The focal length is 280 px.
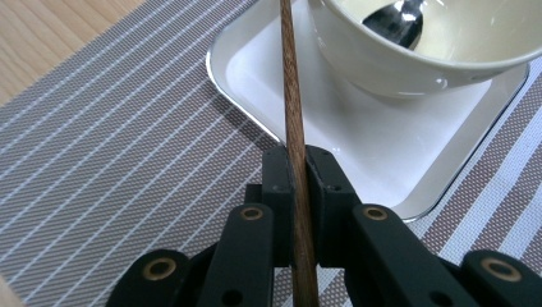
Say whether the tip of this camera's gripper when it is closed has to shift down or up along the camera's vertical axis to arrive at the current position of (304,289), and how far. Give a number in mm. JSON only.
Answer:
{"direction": "down", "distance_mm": 31}

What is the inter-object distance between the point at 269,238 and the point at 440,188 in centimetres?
12.2

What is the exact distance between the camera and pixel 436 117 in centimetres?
17.0

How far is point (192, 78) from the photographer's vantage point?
0.576 feet

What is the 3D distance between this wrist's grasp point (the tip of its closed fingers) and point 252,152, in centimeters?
5.4

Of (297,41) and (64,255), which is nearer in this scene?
(64,255)

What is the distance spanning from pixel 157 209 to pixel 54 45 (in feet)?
0.43

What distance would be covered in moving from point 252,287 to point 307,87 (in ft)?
0.47

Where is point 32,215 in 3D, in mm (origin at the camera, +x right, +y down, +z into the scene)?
(-130, 34, 150)

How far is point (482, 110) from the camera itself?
0.541 ft

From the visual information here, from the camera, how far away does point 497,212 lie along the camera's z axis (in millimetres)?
155

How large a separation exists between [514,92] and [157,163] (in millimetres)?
207

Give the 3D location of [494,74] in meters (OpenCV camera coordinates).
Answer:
(0.091, -0.032, 0.112)

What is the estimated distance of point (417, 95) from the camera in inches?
5.44

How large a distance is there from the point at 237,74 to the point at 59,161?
116 millimetres

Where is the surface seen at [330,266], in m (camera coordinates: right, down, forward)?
(0.017, 0.033, 0.080)

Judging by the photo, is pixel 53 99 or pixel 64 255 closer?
pixel 64 255

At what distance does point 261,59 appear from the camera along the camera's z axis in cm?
17.8

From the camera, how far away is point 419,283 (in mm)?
50

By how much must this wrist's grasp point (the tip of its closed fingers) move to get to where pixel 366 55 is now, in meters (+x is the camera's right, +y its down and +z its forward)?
(0.032, -0.048, 0.007)

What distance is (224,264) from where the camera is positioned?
2.16 inches

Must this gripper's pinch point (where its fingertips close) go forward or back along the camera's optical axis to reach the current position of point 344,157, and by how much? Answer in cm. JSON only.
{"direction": "forward", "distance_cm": 4.9}

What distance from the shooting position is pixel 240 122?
16.8 cm

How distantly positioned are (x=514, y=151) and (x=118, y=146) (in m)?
0.24
